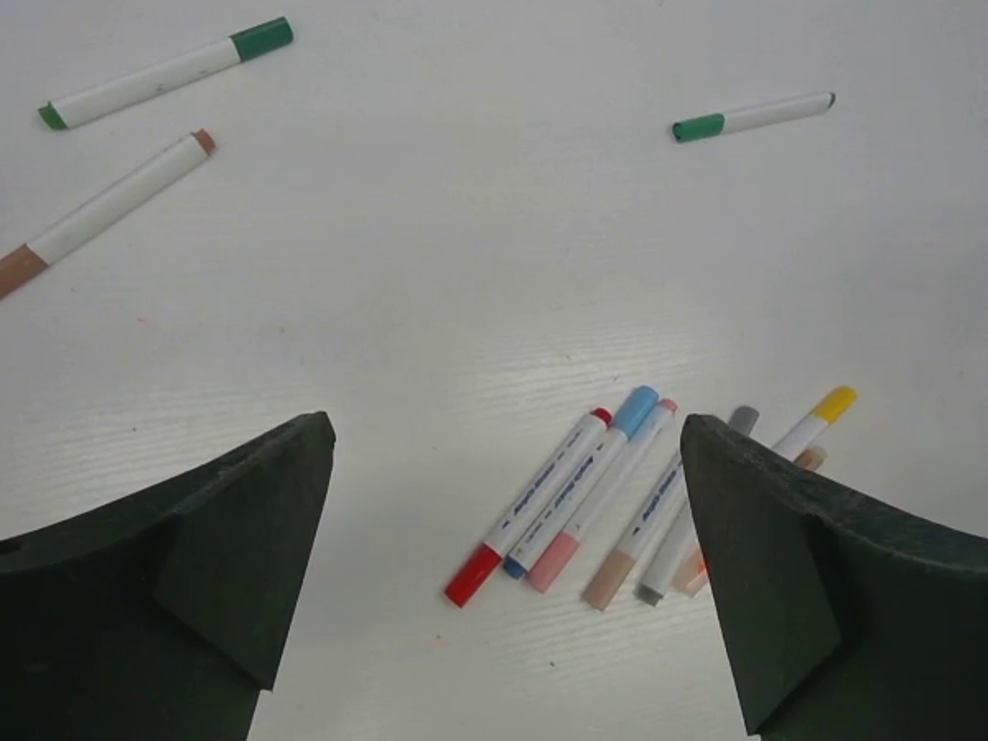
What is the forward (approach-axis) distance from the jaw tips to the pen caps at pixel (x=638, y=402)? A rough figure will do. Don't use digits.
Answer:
One hundred eighteen millimetres
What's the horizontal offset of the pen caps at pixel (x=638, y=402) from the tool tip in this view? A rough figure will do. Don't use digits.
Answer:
Right: sixty-four millimetres
